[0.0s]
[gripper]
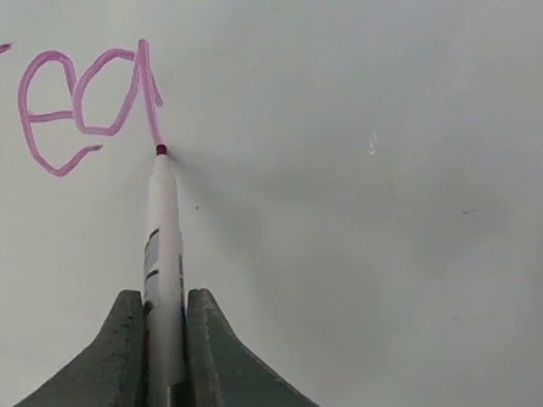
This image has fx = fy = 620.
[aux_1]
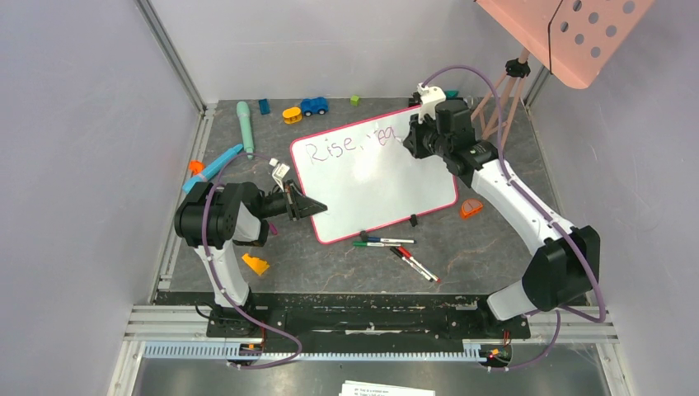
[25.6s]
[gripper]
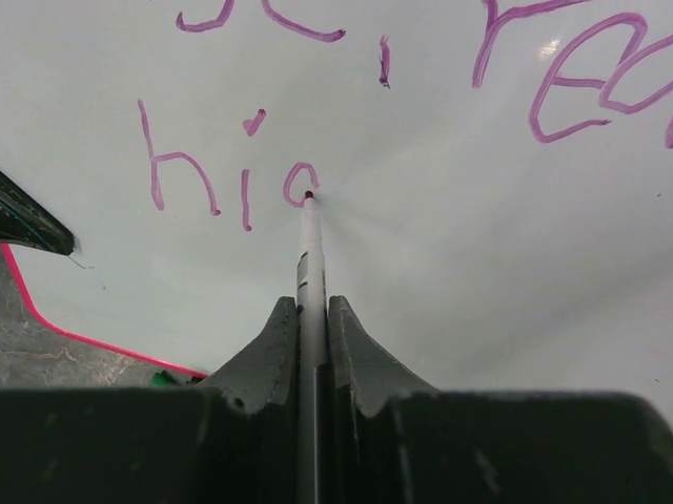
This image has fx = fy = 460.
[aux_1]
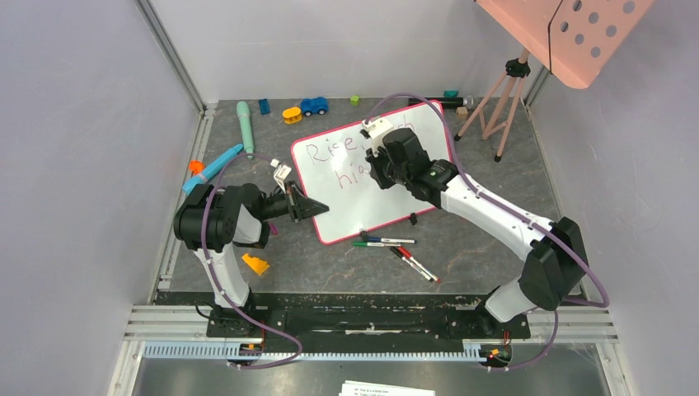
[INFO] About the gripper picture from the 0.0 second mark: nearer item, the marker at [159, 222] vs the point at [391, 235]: marker at [159, 222]
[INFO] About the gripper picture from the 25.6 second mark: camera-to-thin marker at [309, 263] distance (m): 0.156
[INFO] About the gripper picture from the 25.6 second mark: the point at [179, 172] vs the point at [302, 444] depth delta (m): 0.098
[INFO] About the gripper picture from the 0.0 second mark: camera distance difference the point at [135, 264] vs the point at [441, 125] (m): 0.034
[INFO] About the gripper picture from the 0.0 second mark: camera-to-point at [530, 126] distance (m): 0.174
